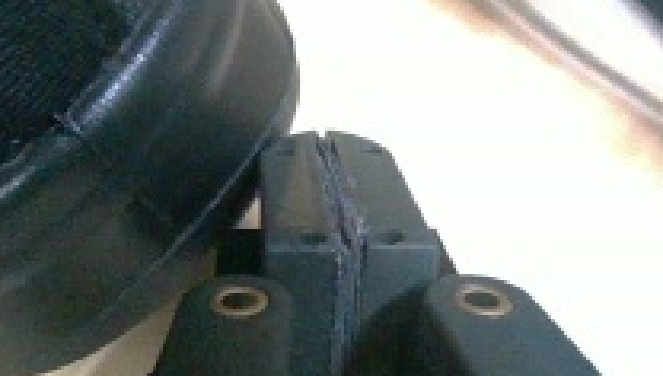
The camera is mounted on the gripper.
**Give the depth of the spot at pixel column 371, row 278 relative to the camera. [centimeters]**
Roughly 8.0 centimeters.

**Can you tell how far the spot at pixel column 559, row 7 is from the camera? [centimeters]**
Roughly 11.9 centimeters.

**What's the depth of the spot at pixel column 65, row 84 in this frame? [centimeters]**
Roughly 8.0 centimeters.

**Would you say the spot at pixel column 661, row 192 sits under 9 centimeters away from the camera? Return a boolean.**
False

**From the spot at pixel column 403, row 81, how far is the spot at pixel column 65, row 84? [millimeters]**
Roughly 72 millimeters.

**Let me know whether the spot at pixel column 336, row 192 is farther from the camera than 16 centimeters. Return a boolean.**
False

